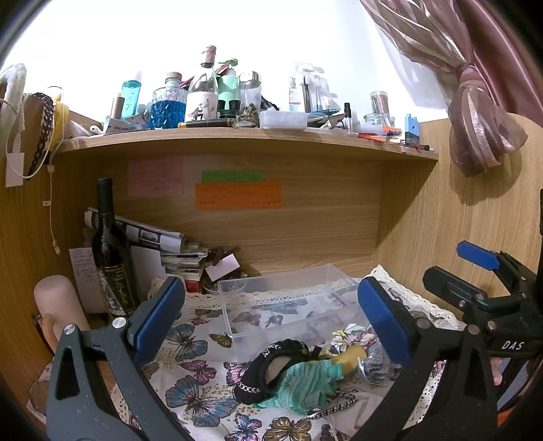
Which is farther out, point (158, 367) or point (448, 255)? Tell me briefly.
Of point (158, 367) and point (448, 255), the one sitting further away is point (448, 255).
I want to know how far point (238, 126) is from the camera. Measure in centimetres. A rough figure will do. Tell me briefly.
The range from the camera to point (238, 126) is 26cm.
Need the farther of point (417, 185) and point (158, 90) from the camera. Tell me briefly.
For point (417, 185) versus point (158, 90), the deeper object is point (417, 185).
